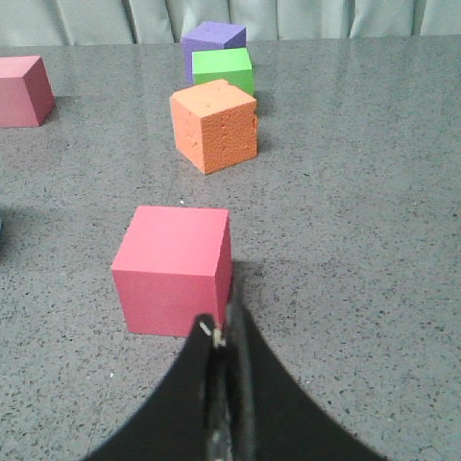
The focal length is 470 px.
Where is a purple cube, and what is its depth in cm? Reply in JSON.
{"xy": [212, 36], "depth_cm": 57.2}
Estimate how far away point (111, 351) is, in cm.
30.2
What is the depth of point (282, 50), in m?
0.68
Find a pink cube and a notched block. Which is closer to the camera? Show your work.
Pink cube: pixel (172, 268), depth ≈ 27.1 cm
Notched block: pixel (212, 114), depth ≈ 41.4 cm
Compare the depths: 27.1 < 41.4
Answer: pink cube
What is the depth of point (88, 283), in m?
0.35
